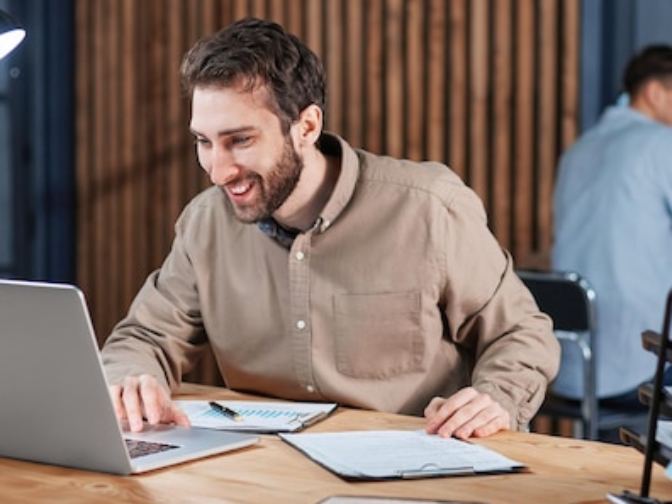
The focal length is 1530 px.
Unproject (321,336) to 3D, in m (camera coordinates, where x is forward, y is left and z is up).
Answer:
(2.59, 0.02, -0.14)

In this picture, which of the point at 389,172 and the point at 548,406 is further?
the point at 548,406

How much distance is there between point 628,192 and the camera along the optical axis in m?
4.12

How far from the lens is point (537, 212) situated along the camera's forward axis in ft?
17.0

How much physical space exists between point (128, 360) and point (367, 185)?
1.68 feet

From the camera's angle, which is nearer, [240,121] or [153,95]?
[240,121]

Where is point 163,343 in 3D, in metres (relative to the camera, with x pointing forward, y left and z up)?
(2.67, 0.30, -0.16)

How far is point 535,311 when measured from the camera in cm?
267

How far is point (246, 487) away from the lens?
6.09 ft

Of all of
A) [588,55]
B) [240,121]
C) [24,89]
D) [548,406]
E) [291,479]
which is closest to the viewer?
[291,479]

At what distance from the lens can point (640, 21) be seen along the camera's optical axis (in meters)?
5.24

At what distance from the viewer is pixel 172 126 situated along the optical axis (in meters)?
6.08

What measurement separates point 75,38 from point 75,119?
32 centimetres

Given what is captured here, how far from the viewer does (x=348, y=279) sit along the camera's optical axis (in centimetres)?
260

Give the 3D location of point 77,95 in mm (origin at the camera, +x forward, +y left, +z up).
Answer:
(6158, 1036, 625)

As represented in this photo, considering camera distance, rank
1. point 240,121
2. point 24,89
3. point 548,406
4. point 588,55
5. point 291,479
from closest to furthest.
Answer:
1. point 291,479
2. point 240,121
3. point 548,406
4. point 588,55
5. point 24,89

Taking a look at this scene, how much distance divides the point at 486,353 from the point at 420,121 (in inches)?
115

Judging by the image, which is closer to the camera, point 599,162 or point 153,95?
point 599,162

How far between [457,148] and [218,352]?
2764mm

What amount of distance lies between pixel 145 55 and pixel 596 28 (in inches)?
76.7

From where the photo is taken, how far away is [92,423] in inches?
75.5

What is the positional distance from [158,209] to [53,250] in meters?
0.45

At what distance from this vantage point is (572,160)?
14.1 ft
